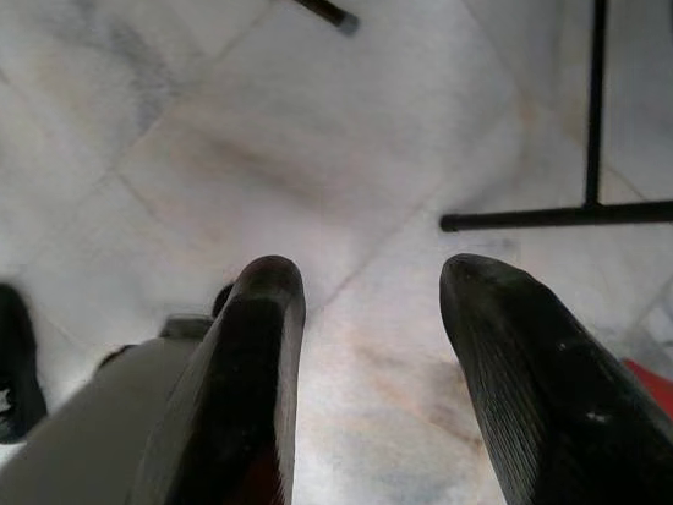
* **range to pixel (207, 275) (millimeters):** 627
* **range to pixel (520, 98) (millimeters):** 672
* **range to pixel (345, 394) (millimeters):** 643
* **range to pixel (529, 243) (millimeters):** 665
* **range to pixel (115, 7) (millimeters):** 626
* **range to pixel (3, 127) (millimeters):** 612
